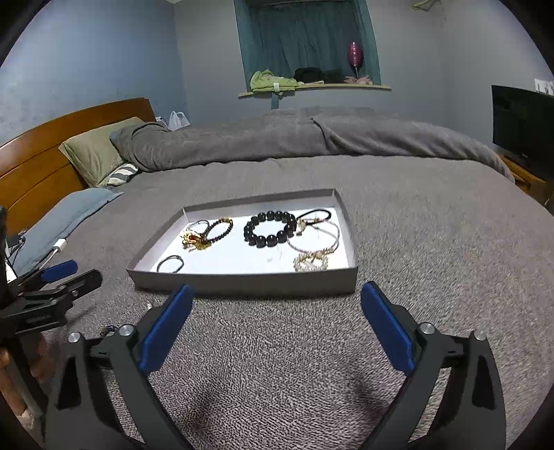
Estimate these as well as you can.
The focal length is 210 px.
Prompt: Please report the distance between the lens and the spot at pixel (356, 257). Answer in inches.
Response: Approx. 7.7 inches.

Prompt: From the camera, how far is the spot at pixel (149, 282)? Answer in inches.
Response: Approx. 9.3 inches.

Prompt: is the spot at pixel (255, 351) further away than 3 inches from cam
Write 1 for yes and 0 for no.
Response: 1

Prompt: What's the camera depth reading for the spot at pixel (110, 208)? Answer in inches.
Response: Approx. 23.2 inches.

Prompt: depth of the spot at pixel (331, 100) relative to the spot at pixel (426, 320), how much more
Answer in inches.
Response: Approx. 66.6 inches.

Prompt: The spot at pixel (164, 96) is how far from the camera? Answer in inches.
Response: Approx. 64.8 inches.

